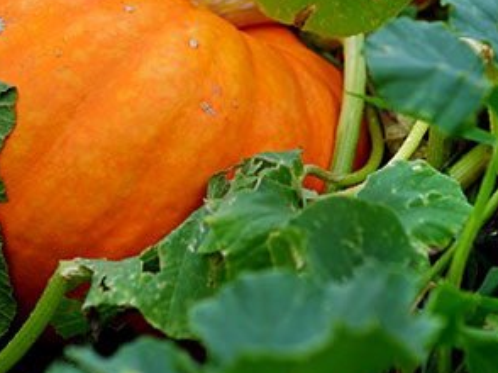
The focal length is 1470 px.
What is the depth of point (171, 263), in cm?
79.4
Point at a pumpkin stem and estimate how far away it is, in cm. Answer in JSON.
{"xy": [231, 2], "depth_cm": 101.5}
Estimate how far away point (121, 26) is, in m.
0.920
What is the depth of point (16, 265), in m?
0.894
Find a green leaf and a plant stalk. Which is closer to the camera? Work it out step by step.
Green leaf: pixel (202, 246), depth: about 77.4 cm
Plant stalk: pixel (349, 107), depth: about 96.2 cm
Depths: 77.4 < 96.2
Closer: green leaf
